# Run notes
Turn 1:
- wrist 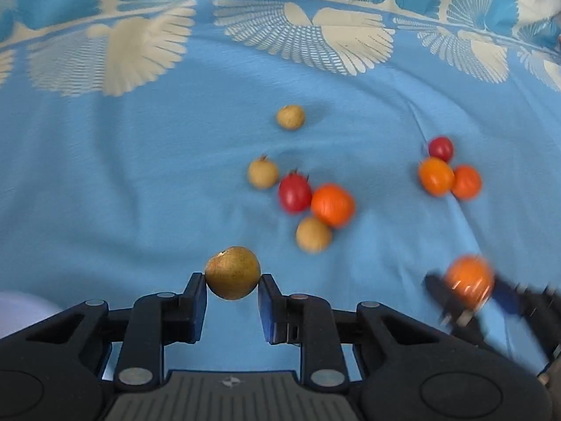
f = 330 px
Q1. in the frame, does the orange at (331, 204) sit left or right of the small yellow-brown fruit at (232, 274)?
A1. right

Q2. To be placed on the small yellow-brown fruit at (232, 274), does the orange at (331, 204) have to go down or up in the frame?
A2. down

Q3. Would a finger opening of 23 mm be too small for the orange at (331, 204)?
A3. yes

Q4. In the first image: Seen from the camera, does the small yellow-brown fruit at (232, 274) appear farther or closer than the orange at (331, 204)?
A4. closer

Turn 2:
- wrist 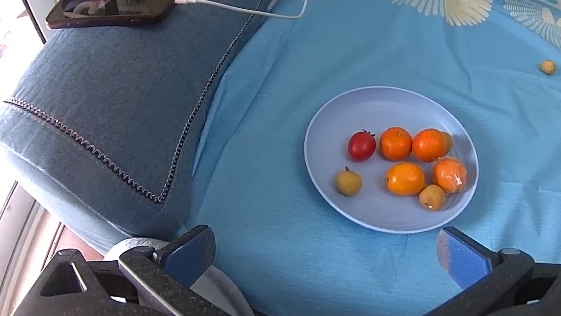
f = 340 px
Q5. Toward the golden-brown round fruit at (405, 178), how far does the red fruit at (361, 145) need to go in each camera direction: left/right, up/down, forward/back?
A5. right: 42 mm, down: 34 mm and back: 29 mm

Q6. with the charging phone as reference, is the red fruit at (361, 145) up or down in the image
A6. down

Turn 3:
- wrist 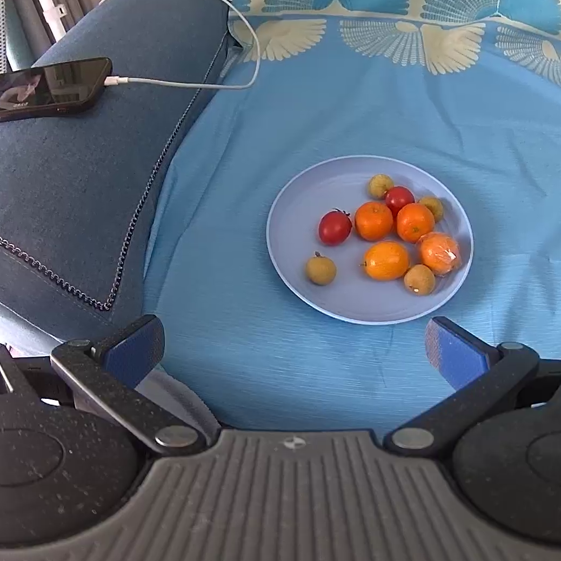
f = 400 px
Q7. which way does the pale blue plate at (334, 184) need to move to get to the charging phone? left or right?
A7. left

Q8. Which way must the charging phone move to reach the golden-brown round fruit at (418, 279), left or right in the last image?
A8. right

